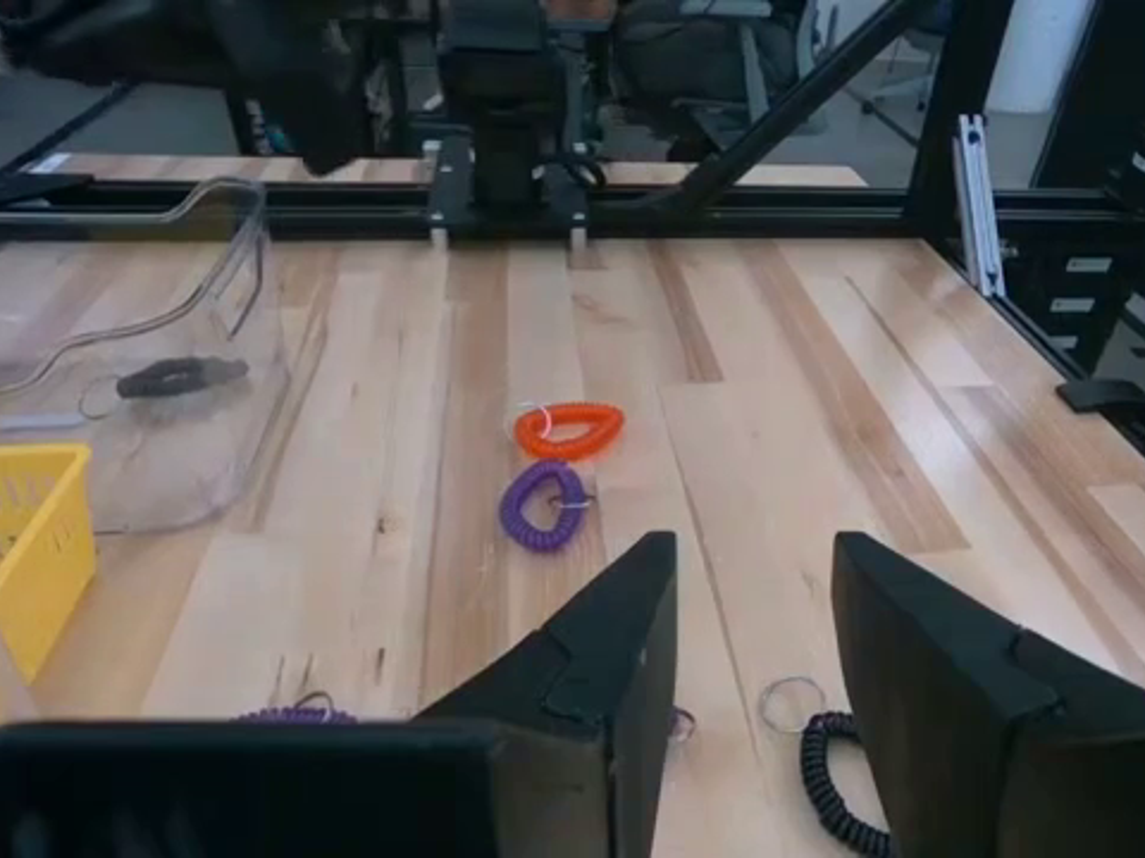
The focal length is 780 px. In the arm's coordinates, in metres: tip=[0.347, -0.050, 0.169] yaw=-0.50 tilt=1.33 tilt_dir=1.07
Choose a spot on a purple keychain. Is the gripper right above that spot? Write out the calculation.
Purple keychain: pixel (545, 539)
Going straight down, the gripper lands: below the picture
Gap right in the picture ≈ -0.075 m
Gap up in the picture ≈ 0.190 m
Picture right, in the arm's axes = (cos(yaw), sin(yaw)) = (cos(-0.50), sin(-0.50)) = (0.878, -0.479)
Picture up, in the arm's axes = (-sin(yaw), cos(yaw)) = (0.479, 0.878)
Move = gap right × picture right + gap up × picture up = -0.075 × (0.878, -0.479) + 0.190 × (0.479, 0.878) = (0.025, 0.203) m
Target = tip + move = (0.347, -0.050) + (0.025, 0.203) = (0.372, 0.153) m
Length of the move = √(0.025² + 0.203²) = 0.205 m
Lined up (within 0.02 m)? 0.205 ≥ 0.02, so no
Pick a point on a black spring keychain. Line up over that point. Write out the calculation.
Black spring keychain: pixel (831, 725)
Going straight down, the gripper lands: below the picture
Gap right in the picture ≈ 0.047 m
Gap up in the picture ≈ 0.102 m
Picture right, in the arm's axes = (cos(yaw), sin(yaw)) = (cos(-0.50), sin(-0.50)) = (0.878, -0.479)
Picture up, in the arm's axes = (-sin(yaw), cos(yaw)) = (0.479, 0.878)
Move = gap right × picture right + gap up × picture up = 0.047 × (0.878, -0.479) + 0.102 × (0.479, 0.878) = (0.090, 0.067) m
Target = tip + move = (0.347, -0.050) + (0.090, 0.067) = (0.437, 0.017) m
Length of the move = √(0.090² + 0.067²) = 0.112 m
Lined up before the move (within 0.02 m)? 0.112 ≥ 0.02, so no
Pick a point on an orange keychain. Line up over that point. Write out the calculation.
Orange keychain: pixel (592, 415)
Going straight down, the gripper lands: below the picture
Gap right in the picture ≈ -0.063 m
Gap up in the picture ≈ 0.289 m
Picture right, in the arm's axes = (cos(yaw), sin(yaw)) = (cos(-0.50), sin(-0.50)) = (0.878, -0.479)
Picture up, in the arm's axes = (-sin(yaw), cos(yaw)) = (0.479, 0.878)
Move = gap right × picture right + gap up × picture up = -0.063 × (0.878, -0.479) + 0.289 × (0.479, 0.878) = (0.083, 0.284) m
Target = tip + move = (0.347, -0.050) + (0.083, 0.284) = (0.430, 0.234) m
Length of the move = √(0.083² + 0.284²) = 0.296 m
Lined up before the move (within 0.02 m)? 0.296 ≥ 0.02, so no
